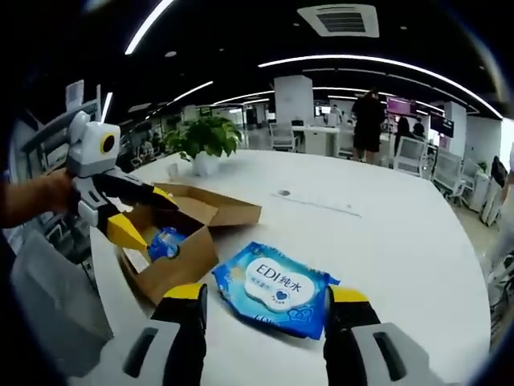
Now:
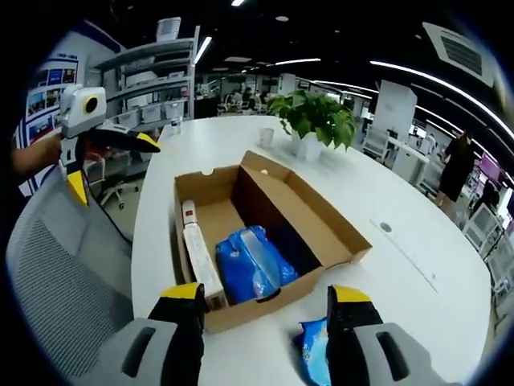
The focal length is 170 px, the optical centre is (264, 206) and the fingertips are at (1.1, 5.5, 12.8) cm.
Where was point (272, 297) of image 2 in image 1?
[177, 255]
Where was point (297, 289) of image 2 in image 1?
[198, 247]
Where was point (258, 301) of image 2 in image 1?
[168, 259]
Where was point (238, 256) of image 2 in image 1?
[158, 248]
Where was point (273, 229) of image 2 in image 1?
[184, 228]
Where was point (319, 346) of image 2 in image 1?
[234, 284]
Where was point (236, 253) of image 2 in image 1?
[157, 247]
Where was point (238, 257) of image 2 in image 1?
[159, 248]
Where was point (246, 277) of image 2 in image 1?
[164, 255]
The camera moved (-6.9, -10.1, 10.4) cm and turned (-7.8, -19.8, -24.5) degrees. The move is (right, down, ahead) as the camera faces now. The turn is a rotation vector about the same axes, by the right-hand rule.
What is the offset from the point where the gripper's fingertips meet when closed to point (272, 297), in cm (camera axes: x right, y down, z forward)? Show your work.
In image 1: (177, 255)
Lens distortion: too large to triangulate
Depth by eye ≈ 16.5 cm
Right of the camera ≈ 0.9 cm
Down from the camera ≈ 9.8 cm
From the fingertips = (right, down, depth) - fingertips = (0.9, 9.8, 16.5) - (1.1, 5.5, 12.8) = (-0.2, 4.3, 3.7) cm
If I closed now, would that point be between the fingertips? no
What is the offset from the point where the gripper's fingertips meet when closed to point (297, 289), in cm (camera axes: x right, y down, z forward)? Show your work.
In image 1: (198, 247)
Lens distortion: too large to triangulate
Depth by eye ≈ 18.9 cm
Right of the camera ≈ 4.0 cm
Down from the camera ≈ 10.2 cm
From the fingertips = (right, down, depth) - fingertips = (4.0, 10.2, 18.9) - (1.1, 5.5, 12.8) = (2.9, 4.7, 6.1) cm
If I closed now, would that point be between the fingertips? no
